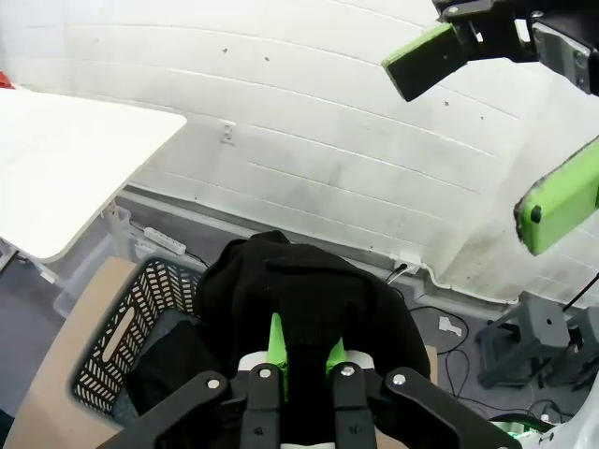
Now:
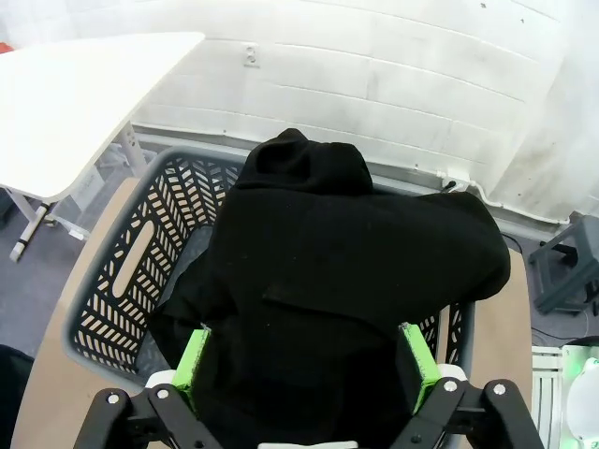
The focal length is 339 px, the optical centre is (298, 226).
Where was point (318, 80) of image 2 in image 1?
[286, 163]
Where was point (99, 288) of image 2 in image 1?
[94, 355]
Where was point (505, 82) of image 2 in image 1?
[460, 175]
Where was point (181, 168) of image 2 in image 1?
[158, 268]
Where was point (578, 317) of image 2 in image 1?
[523, 390]
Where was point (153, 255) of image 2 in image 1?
[131, 332]
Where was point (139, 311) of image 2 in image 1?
[119, 372]
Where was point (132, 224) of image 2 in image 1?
[119, 310]
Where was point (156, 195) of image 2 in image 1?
[138, 288]
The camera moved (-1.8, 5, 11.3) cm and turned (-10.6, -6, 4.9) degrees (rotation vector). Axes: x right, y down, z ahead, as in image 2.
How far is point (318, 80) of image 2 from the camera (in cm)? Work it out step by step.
Same point in image 1: (286, 163)
Lens distortion: too large to triangulate
Depth by eye ~ 133.1 cm
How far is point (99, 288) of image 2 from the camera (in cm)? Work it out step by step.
Same point in image 1: (94, 355)
Lens distortion: too large to triangulate
Depth by eye ~ 25.0 cm
